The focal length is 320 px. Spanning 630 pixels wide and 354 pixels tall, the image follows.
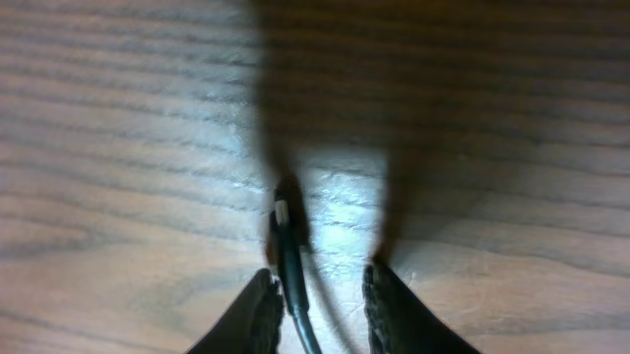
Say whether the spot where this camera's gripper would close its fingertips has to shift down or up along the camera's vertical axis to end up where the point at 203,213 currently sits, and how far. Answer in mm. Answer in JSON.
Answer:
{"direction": "up", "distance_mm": 24}

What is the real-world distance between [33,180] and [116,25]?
0.057 meters

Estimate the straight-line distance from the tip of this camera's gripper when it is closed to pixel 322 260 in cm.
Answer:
1.0

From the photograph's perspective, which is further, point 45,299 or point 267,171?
point 45,299

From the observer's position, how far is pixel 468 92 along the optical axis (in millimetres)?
62

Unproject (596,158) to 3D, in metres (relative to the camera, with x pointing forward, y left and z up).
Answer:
(0.067, -0.060, 0.004)

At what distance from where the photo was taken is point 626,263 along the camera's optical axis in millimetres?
83

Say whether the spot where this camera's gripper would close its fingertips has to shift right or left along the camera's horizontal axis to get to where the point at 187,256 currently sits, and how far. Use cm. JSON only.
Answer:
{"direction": "left", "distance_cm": 3.9}

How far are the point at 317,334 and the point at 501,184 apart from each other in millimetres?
85

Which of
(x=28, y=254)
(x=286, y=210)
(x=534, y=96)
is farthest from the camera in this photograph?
(x=28, y=254)

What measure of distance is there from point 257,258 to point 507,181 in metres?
0.070

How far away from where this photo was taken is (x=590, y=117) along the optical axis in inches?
2.43

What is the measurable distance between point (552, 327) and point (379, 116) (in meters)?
0.096

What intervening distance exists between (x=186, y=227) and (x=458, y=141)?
0.075 m

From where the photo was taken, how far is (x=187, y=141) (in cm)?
7.5

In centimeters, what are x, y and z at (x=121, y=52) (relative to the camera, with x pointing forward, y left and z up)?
(6.4, 3.9, 2.5)

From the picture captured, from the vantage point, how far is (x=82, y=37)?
6.3 centimetres

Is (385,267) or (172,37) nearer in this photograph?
(172,37)

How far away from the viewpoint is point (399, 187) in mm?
77

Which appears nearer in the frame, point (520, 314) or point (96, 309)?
point (520, 314)

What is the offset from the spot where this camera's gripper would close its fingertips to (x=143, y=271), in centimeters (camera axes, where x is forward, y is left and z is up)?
(1.3, 5.7, 0.2)

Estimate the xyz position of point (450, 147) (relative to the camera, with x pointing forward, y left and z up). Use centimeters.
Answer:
(7.0, -3.0, 0.6)

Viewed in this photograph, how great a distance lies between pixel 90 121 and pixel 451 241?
0.095 m

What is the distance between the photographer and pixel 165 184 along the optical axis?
0.084 metres

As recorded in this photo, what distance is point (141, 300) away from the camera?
119 mm

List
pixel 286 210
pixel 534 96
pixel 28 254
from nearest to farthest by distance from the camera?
pixel 534 96
pixel 286 210
pixel 28 254

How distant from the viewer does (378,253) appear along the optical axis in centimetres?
9.1
